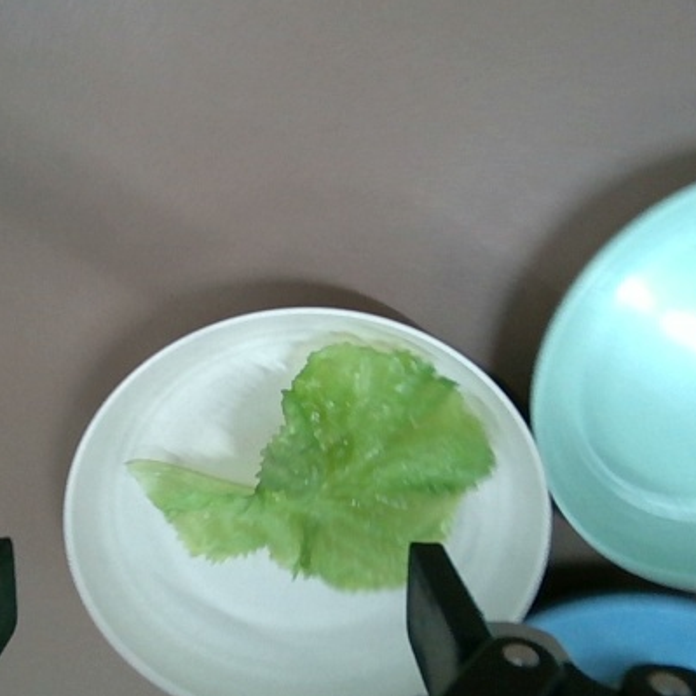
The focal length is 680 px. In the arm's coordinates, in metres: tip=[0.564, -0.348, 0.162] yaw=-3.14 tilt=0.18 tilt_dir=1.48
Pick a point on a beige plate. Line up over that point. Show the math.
Beige plate: at (109, 546)
Spot straight below the gripper: (236, 367)
Gap right in the image ≈ -0.065 m
Gap up in the image ≈ -0.089 m
Image right, in the arm's axes = (cos(yaw), sin(yaw)) = (cos(-3.14), sin(-3.14)) = (-1.000, -0.002)
Image up, in the arm's axes = (-sin(yaw), cos(yaw)) = (0.002, -1.000)
Move = gap right × image right + gap up × image up = -0.065 × (-1.000, -0.002) + (-0.089) × (0.002, -1.000) = (0.065, 0.089) m
Target = tip + move = (0.564, -0.348) + (0.065, 0.089) = (0.629, -0.259) m
Length of the move = √(0.065² + 0.089²) = 0.110 m
Lined up before the move (within 0.02 m)? 0.110 ≥ 0.02, so no
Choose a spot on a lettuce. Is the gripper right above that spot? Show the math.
Lettuce: at (344, 468)
Spot straight below the gripper: (236, 367)
Gap right in the image ≈ 0.050 m
Gap up in the image ≈ -0.046 m
Image right, in the arm's axes = (cos(yaw), sin(yaw)) = (cos(-3.14), sin(-3.14)) = (-1.000, -0.002)
Image up, in the arm's axes = (-sin(yaw), cos(yaw)) = (0.002, -1.000)
Move = gap right × image right + gap up × image up = 0.050 × (-1.000, -0.002) + (-0.046) × (0.002, -1.000) = (-0.050, 0.046) m
Target = tip + move = (0.564, -0.348) + (-0.050, 0.046) = (0.514, -0.302) m
Length of the move = √((-0.050)² + 0.046²) = 0.068 m
Lined up (within 0.02 m)? 0.068 ≥ 0.02, so no
